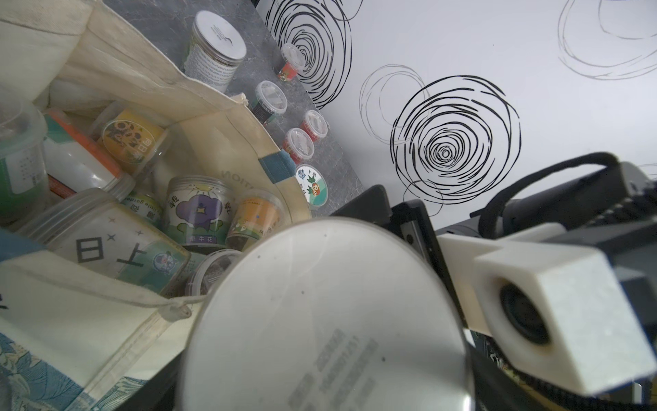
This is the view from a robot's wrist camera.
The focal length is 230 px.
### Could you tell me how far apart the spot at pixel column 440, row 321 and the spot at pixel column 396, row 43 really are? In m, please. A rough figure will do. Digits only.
0.67

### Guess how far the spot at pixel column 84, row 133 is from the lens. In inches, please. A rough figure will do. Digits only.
9

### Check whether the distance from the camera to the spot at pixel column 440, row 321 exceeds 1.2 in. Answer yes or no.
yes

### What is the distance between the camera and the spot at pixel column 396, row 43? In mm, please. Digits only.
577

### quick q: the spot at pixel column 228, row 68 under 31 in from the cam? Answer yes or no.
yes

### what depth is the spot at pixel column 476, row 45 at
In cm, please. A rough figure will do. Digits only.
51

